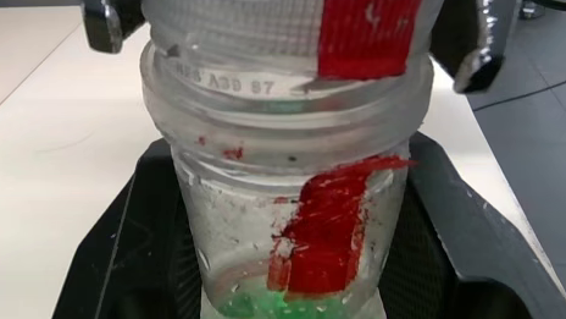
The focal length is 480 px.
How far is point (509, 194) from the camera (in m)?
0.263
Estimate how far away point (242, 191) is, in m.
0.058
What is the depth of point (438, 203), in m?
0.062
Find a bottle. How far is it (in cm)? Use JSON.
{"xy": [279, 61], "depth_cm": 5.4}
